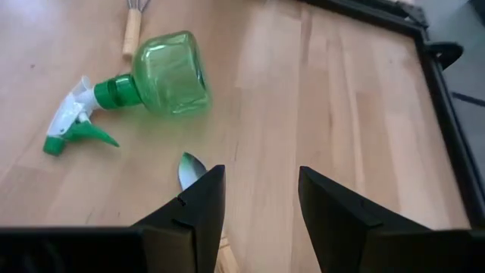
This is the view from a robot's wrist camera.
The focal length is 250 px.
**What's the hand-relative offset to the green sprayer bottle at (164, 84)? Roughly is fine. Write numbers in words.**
Left: eighty-seven millimetres, then up: eighteen millimetres, then forward: one hundred fifty millimetres.

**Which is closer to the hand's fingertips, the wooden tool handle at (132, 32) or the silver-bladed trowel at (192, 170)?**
The silver-bladed trowel.

